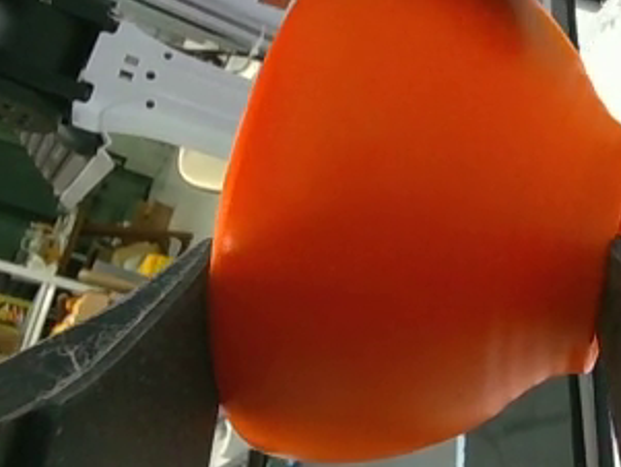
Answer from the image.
> What's the z-distance of point (3,89) from the camera?
A) 198.8 cm
B) 97.9 cm
C) 403.6 cm
D) 48.2 cm
D)
> What's the spatial distance between point (149,1) and point (289,207)?
A) 120.5 cm
B) 76.8 cm
B)
> How far does point (159,288) lie from the point of view of this shot?
A) 12.3 cm
B) 8.3 cm
A)
> In this image, which is closer: point (393,50) or point (149,1)?
A) point (393,50)
B) point (149,1)
A)
> Need depth of point (556,160) from the camera.
A) 26.8 cm
B) 13.0 cm
B)
> How long would a straight line from point (159,288) to point (3,89) be?
A) 22.4 cm
B) 40.1 cm
C) 12.5 cm
B)
> Say whether point (411,294) is located less than 20 cm from the camera that shot this.
A) No
B) Yes
B)
> how far apart point (556,160) and point (393,50)
A) 7.1 cm
B) 1.5 cm
C) 3.3 cm
C)
